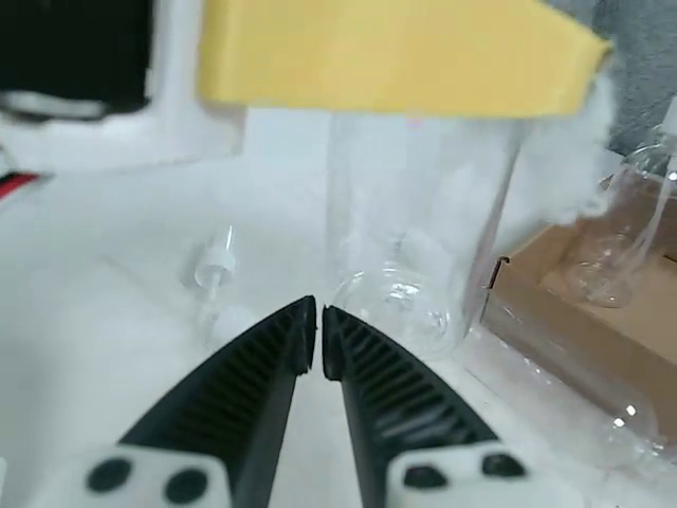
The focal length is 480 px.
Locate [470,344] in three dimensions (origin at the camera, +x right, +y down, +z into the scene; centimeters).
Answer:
(6.8, 5.0, 26.7)

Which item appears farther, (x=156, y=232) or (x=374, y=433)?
(x=156, y=232)

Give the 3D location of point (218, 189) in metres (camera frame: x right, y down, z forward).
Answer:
(-0.103, -0.051, 0.377)

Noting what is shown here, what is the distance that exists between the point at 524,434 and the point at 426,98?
0.203 meters

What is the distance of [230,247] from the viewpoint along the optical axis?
0.323 meters

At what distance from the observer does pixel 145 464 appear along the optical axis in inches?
2.86

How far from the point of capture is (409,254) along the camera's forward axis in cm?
32.3

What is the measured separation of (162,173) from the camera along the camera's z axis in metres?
0.391

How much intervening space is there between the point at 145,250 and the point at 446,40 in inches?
11.50

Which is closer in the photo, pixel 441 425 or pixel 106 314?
pixel 441 425

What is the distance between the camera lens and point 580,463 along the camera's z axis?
0.217 meters

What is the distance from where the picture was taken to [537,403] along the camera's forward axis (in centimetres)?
23.9

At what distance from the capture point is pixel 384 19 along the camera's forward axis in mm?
63

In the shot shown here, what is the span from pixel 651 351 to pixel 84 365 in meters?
0.266

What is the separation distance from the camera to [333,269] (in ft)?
1.023

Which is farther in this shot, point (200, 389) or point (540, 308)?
point (540, 308)
